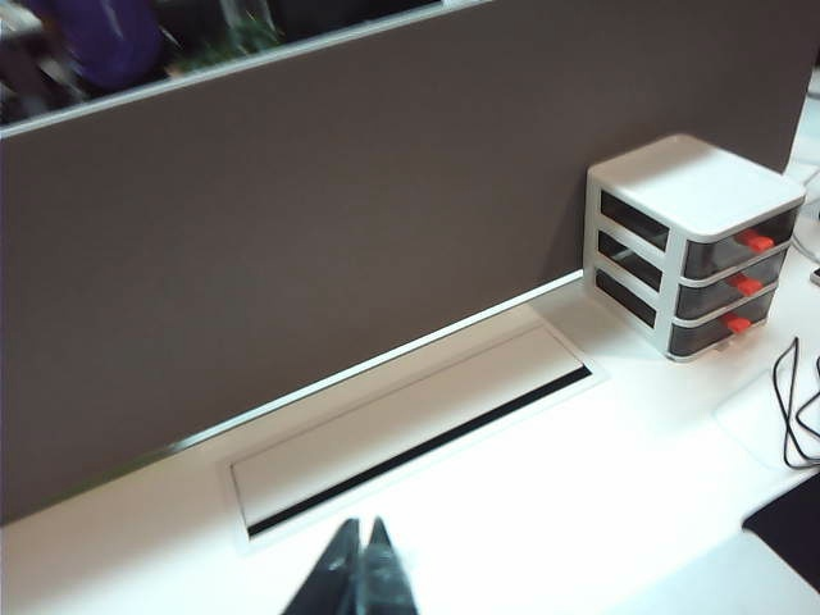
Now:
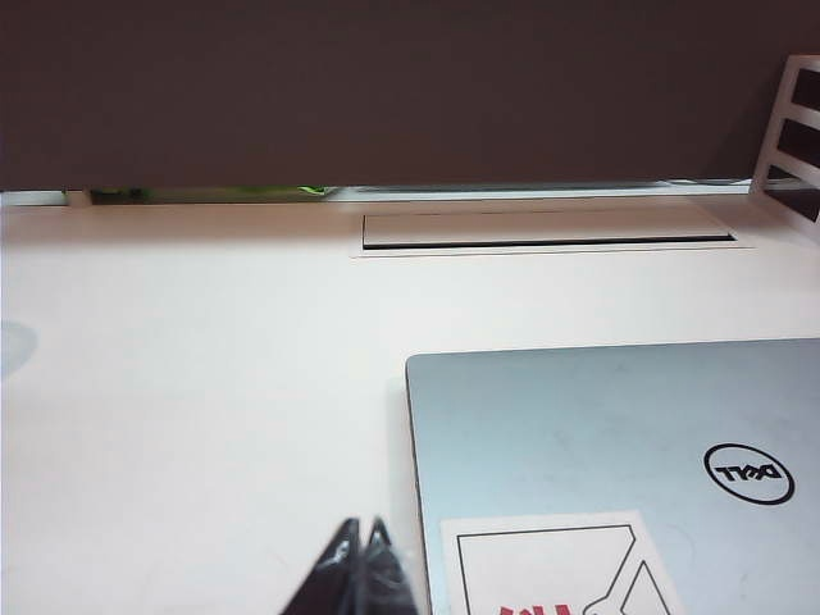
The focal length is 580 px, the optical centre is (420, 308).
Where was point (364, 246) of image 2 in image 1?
[249, 530]
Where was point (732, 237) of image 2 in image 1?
[587, 369]
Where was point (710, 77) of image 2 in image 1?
[523, 212]
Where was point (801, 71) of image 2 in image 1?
[602, 192]
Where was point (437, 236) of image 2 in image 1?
[318, 476]
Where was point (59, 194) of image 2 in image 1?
out of view
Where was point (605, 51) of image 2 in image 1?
[420, 230]
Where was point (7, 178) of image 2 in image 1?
out of view
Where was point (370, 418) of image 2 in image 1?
out of view
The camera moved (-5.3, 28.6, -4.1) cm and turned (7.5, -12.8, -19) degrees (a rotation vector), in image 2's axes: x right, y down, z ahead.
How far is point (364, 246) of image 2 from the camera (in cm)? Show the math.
Same point in image 1: (249, 530)
Lens distortion: small
Corrected for the turn = (249, 530) rotated by (-7.5, 12.8, 19) degrees = (301, 558)
Shift in y = 558 - 246 = 312 px
Pixels from centre = 558 - 308 = 250 px
Depth = (focal length * move down - pixels from centre * move ahead) / shift = (580 * 28.6 - 250 * (-4.1)) / 312 = (16588 - (-1025)) / 312 = 17613 / 312 = 56.5 cm
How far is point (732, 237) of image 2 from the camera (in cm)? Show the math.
Same point in image 1: (587, 369)
Lens distortion: small
Corrected for the turn = (587, 369) rotated by (-7.5, 12.8, 19) degrees = (698, 537)
Shift in y = 537 - 237 = 300 px
Pixels from centre = 537 - 308 = 229 px
Depth = (focal length * move down - pixels from centre * move ahead) / shift = (580 * 28.6 - 229 * (-4.1)) / 300 = (16588 - (-938.9)) / 300 = 17526.9 / 300 = 58.4 cm
